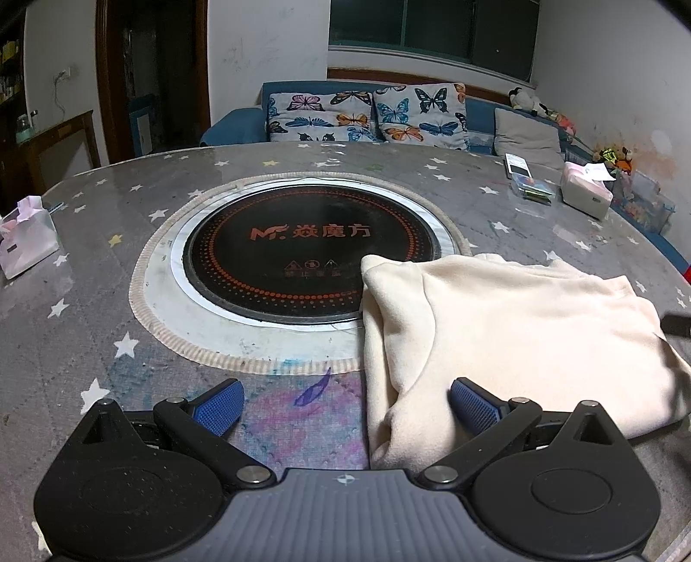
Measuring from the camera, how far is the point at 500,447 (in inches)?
2.66

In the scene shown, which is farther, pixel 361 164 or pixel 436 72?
pixel 436 72

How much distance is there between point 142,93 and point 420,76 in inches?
121.20

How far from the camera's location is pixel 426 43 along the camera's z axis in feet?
6.72

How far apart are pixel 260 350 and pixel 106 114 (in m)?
2.53

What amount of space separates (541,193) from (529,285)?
284 millimetres

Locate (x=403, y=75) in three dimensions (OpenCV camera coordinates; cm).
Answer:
(40.9, -167.1, 189.1)

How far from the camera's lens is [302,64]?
5.230 ft

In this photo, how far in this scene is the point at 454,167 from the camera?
466mm

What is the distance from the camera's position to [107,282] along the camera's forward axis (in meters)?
0.22

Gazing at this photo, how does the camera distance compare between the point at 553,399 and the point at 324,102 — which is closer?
the point at 553,399

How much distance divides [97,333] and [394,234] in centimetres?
26.8

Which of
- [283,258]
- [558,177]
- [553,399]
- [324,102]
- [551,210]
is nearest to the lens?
[553,399]

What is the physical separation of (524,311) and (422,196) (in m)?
0.22

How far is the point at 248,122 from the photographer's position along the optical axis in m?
1.29

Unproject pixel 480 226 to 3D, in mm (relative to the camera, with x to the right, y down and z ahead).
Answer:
(141, -82, 316)

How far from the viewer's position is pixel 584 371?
15.6cm

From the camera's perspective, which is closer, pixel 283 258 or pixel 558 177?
pixel 283 258

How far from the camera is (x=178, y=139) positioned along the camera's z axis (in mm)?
2884

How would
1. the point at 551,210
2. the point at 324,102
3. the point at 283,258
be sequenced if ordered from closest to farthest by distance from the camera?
1. the point at 283,258
2. the point at 551,210
3. the point at 324,102

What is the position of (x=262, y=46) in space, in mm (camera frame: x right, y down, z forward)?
(-525, -1596, 1460)

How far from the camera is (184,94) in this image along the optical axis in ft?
8.61

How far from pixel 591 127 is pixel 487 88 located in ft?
3.16
